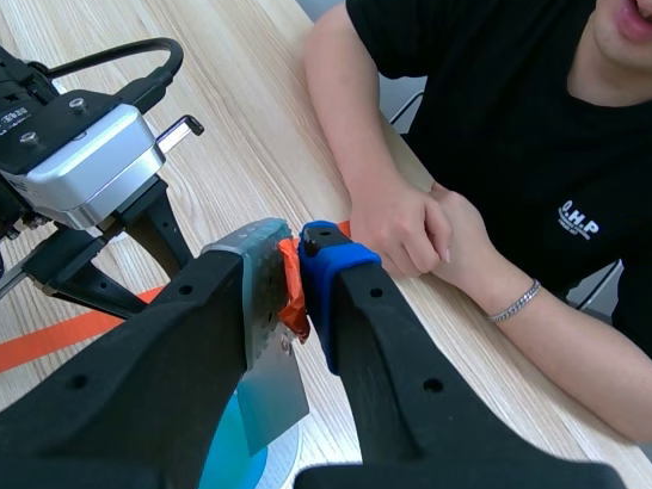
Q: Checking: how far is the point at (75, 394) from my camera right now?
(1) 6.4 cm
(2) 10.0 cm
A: (1)
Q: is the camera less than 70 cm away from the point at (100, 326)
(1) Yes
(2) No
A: (1)
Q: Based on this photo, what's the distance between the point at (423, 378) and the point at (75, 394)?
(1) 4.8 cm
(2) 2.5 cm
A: (1)
